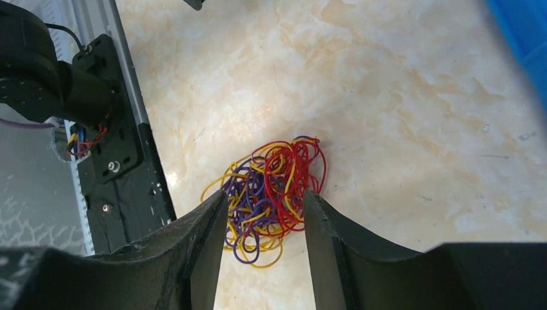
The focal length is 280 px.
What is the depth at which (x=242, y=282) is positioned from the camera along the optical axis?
10.40 inches

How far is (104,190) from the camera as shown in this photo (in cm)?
33.6

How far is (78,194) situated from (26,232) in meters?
0.107

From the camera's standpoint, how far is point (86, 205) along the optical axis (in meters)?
0.341

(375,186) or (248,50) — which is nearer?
(375,186)

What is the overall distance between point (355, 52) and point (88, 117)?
308 millimetres

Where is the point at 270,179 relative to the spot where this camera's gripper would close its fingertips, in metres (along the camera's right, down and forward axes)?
(0.001, -0.003, 0.071)

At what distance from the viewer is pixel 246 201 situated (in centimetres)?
21.9

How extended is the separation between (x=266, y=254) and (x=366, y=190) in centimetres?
10.8

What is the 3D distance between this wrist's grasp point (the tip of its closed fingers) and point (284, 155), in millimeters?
82

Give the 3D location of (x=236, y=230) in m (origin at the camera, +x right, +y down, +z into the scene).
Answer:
(-0.030, 0.059, 0.226)

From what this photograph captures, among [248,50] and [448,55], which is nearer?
[448,55]

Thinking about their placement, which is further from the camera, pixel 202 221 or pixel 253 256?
pixel 253 256

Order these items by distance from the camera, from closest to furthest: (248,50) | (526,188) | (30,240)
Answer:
1. (526,188)
2. (248,50)
3. (30,240)

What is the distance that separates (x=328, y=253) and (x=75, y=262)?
6.7 cm

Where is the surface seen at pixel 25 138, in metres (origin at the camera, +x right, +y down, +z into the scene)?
(-0.372, -0.028, 0.413)

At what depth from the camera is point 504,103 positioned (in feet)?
0.683

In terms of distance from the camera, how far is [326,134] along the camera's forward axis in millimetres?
255

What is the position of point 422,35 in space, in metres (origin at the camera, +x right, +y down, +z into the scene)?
(0.128, -0.104, 0.236)

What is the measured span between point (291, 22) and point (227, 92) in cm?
9.8

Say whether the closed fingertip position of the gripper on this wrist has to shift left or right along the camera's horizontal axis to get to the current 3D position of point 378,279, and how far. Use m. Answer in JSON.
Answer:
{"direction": "right", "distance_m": 0.022}

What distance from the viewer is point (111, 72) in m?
0.359

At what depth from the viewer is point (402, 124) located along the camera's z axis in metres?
0.233

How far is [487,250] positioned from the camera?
0.033 metres

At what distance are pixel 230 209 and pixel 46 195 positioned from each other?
1.038 ft

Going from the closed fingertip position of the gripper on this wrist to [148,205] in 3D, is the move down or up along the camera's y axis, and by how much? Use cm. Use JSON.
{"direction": "down", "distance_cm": 3.5}

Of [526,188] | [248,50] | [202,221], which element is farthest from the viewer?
[248,50]
